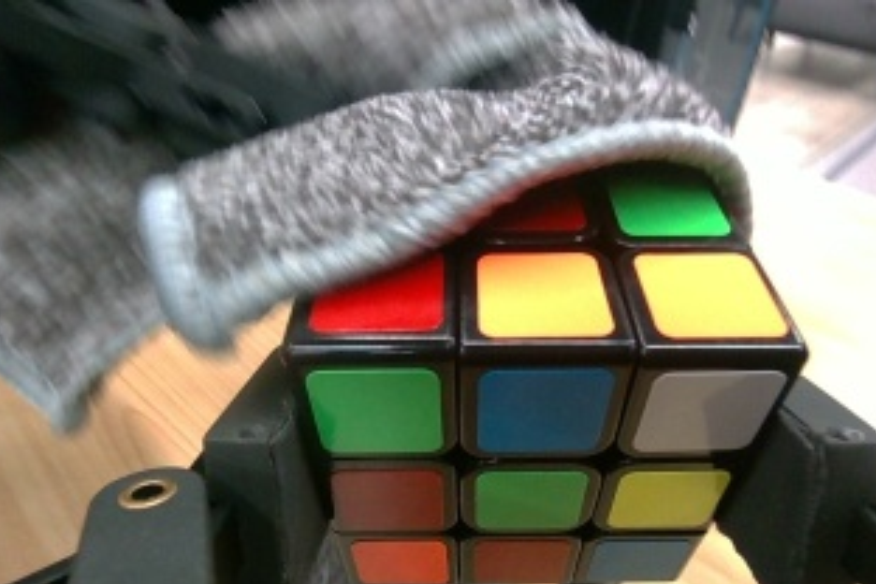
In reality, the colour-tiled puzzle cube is 6cm wide.
